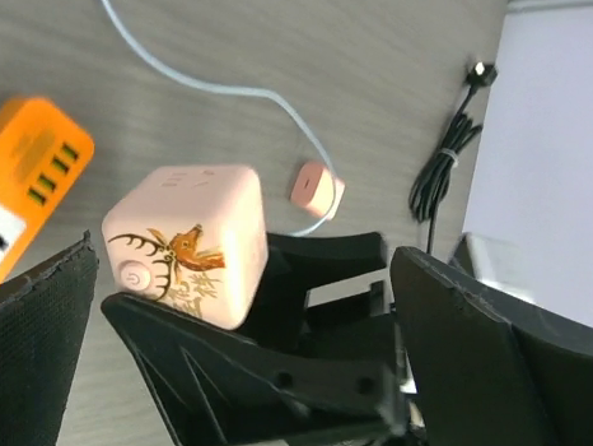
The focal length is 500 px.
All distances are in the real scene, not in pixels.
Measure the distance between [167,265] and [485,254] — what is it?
0.139m

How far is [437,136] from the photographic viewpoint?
27.44 inches

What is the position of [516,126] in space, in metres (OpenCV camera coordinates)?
(0.357, -0.157, 0.830)

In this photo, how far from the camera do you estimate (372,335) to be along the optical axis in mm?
237

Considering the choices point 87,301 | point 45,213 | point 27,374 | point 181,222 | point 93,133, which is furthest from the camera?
point 93,133

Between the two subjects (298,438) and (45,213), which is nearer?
(298,438)

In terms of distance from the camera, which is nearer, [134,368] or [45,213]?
[45,213]

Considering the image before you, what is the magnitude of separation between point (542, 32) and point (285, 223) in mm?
609

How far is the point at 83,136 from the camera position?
0.282 m

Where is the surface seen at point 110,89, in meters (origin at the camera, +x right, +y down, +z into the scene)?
(-0.124, -0.089, 0.320)

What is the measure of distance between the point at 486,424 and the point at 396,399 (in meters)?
0.111

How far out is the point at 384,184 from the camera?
61.2 centimetres

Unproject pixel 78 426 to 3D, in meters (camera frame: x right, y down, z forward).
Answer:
(-0.155, 0.144, 0.351)

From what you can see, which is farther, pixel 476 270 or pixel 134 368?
pixel 134 368

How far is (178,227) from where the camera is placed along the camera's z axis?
7.63 inches

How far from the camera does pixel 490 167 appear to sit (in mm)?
852

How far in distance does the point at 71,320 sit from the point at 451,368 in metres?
0.092

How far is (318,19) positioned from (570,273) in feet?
1.847

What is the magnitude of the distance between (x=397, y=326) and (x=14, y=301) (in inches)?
6.95

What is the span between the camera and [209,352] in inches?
8.20

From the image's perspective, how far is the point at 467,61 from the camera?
729mm

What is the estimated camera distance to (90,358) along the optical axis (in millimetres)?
349

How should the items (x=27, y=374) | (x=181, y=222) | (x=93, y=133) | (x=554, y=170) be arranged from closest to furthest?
(x=27, y=374)
(x=181, y=222)
(x=93, y=133)
(x=554, y=170)
